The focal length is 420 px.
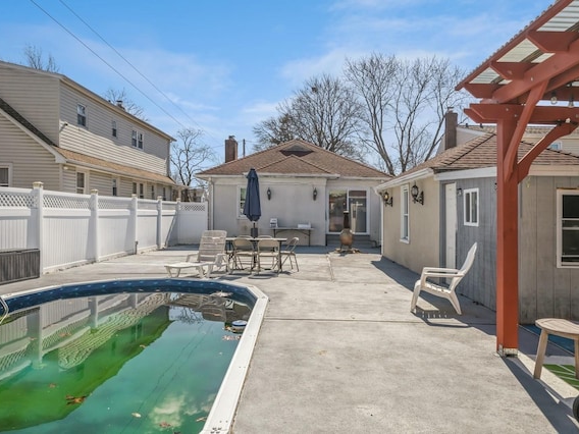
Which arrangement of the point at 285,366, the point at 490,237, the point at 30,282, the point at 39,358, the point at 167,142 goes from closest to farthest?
the point at 285,366 < the point at 39,358 < the point at 490,237 < the point at 30,282 < the point at 167,142

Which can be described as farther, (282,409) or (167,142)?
(167,142)

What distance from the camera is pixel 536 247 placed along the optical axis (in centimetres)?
600

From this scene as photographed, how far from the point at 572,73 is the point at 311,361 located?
360 cm

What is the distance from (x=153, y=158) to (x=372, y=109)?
54.4ft

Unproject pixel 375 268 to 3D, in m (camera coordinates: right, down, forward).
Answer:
(2.39, 1.43, 11.65)

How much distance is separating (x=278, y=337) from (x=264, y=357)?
2.30 ft

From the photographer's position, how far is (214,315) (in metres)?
7.33

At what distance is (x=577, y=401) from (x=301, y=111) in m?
32.4

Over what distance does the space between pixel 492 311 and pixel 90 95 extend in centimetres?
1668

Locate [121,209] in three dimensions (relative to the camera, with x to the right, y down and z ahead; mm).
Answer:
(-5398, -247, 13819)

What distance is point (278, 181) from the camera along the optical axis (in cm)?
1851

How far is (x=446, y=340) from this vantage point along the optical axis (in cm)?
502

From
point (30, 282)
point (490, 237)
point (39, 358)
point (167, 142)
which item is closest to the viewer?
point (39, 358)

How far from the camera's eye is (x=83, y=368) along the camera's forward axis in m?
4.95

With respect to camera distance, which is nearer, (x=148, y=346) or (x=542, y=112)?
(x=542, y=112)

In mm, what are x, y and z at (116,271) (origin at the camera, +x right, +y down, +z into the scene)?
(-4244, 1341, 10546)

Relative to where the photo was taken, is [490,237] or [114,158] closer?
[490,237]

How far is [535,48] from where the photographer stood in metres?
3.62

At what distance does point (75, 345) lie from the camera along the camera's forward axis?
5.78 meters

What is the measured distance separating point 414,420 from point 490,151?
306 inches

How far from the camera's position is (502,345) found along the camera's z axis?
14.5 feet

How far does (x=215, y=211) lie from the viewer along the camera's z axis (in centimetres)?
1880
